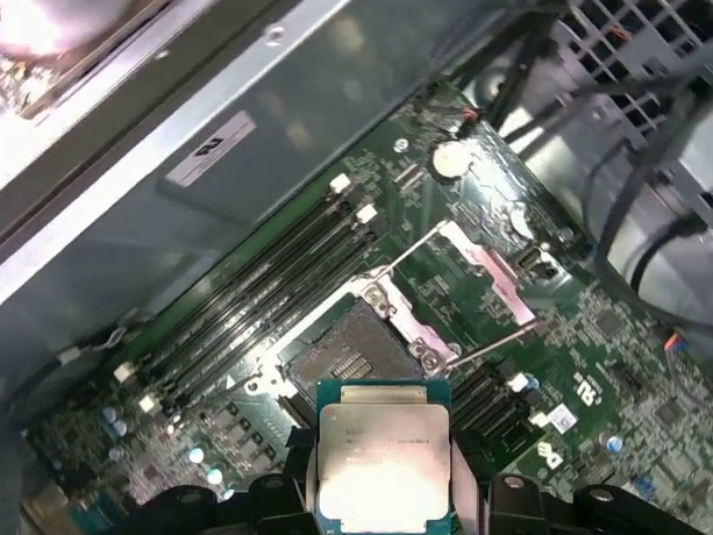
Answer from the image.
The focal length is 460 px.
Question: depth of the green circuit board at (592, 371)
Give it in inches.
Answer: ~9.7 inches

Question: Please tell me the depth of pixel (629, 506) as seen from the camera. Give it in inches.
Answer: ~3.8 inches

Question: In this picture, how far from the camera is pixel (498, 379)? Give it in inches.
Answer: ~9.3 inches

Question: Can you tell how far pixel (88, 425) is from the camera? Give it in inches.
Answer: ~10.0 inches

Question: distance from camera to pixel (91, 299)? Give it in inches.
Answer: ~6.7 inches

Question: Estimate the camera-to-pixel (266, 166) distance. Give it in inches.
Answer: ~7.4 inches

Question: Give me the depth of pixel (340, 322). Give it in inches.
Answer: ~9.7 inches

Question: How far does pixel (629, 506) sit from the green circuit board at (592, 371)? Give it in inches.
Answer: ~6.6 inches

